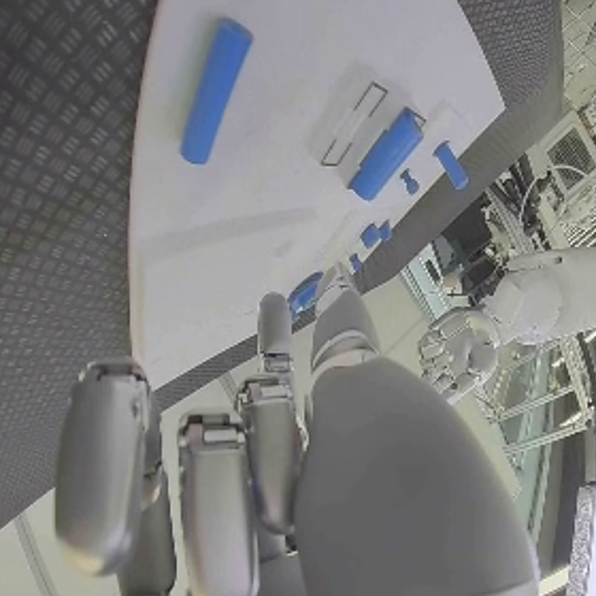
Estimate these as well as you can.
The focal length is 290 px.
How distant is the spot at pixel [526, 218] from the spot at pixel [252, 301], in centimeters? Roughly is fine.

79 cm.

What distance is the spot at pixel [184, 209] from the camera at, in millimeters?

166 mm.

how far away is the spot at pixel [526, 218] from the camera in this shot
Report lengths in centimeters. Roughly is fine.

66 cm.

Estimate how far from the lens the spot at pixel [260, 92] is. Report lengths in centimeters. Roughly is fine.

14 cm.

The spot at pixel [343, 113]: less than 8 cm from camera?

No.

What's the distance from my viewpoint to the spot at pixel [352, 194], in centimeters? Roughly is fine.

28 cm.

